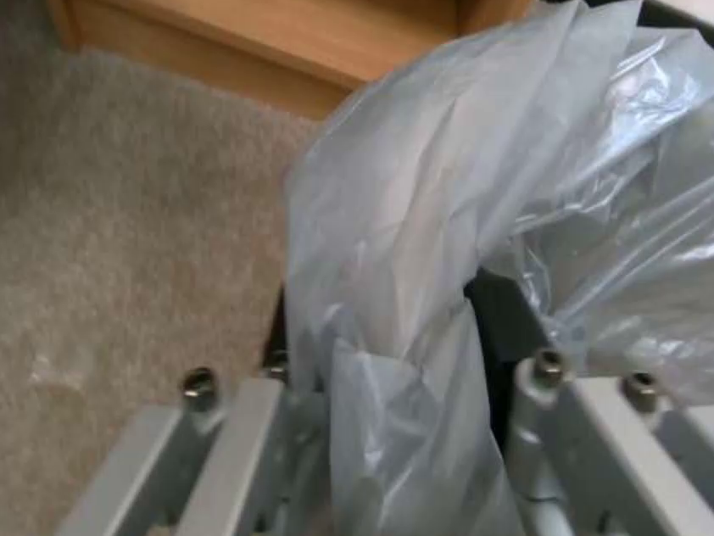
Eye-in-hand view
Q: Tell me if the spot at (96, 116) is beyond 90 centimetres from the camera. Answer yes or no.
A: No
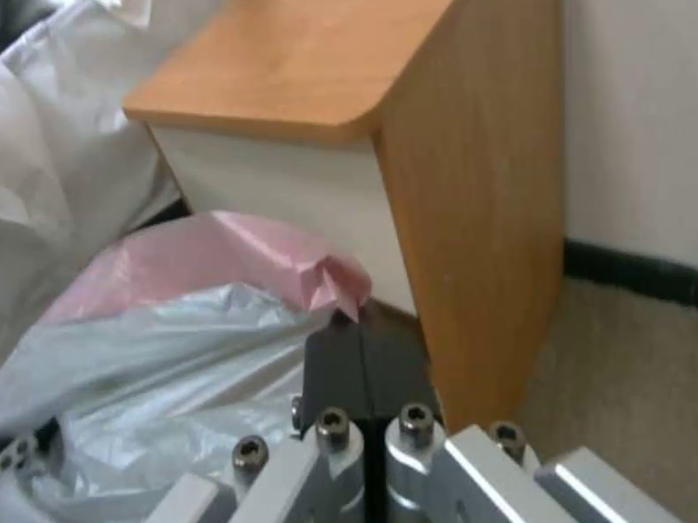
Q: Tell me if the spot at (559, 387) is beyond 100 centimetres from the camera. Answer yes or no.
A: No
